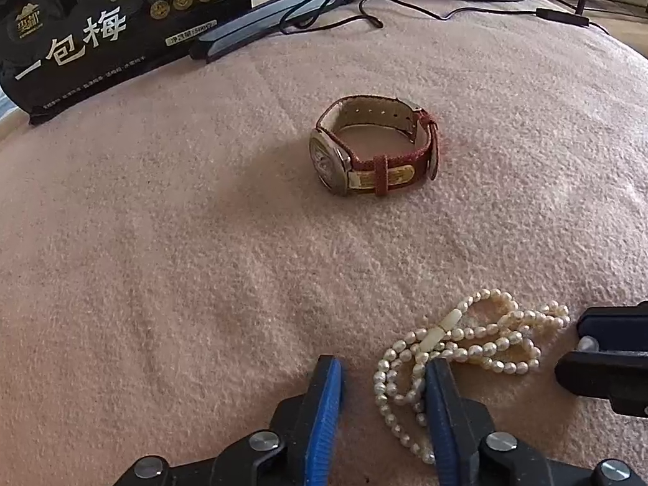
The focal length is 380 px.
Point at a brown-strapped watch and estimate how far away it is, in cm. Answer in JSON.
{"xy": [341, 170], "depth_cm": 15.2}
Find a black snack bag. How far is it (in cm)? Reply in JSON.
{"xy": [113, 1], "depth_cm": 19.0}
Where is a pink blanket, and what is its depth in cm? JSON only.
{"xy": [161, 257], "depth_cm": 14.3}
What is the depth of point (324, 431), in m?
0.087
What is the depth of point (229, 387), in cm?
11.5
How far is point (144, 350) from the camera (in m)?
0.120
